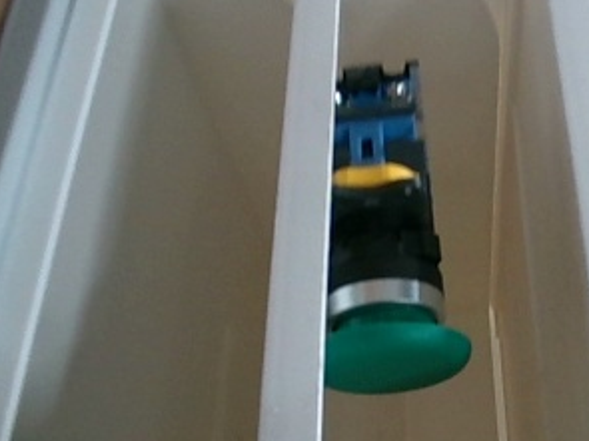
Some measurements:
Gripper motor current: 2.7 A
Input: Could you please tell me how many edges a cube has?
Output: A cube has 12 edges.
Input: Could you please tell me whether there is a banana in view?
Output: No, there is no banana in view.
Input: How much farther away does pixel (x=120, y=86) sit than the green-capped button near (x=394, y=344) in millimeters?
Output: 66
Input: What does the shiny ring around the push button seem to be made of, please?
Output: The shiny ring seems to be made of metal.
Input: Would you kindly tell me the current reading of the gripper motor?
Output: The gripper motor current is 2.7 A.
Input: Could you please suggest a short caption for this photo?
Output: Push button in a pale compartment
